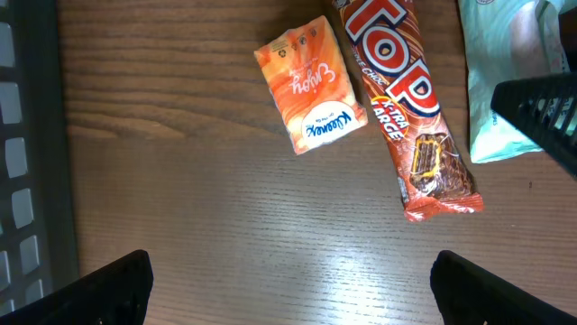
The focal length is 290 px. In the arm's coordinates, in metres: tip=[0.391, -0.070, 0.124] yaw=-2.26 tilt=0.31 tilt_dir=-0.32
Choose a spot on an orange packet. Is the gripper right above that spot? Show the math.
Orange packet: pixel (301, 63)
Going straight down, the gripper lands at: (309, 178)
Error right in the image: about -0.004 m
Error up in the image: about 0.080 m
Image right, in the arm's axes = (cos(yaw), sin(yaw)) = (cos(-2.26), sin(-2.26)) = (-0.636, -0.772)
Image up, in the arm's axes = (-sin(yaw), cos(yaw)) = (0.772, -0.636)
Move = error right * image right + error up * image up = -0.004 * (-0.636, -0.772) + 0.080 * (0.772, -0.636) = (0.064, -0.048) m
Goal = tip + move = (0.391, -0.070) + (0.064, -0.048) = (0.455, -0.118) m
Length of the move = sqrt(0.064^2 + (-0.048)^2) = 0.080 m
Lined up (within 0.02 m)? 0.080 >= 0.02, so no
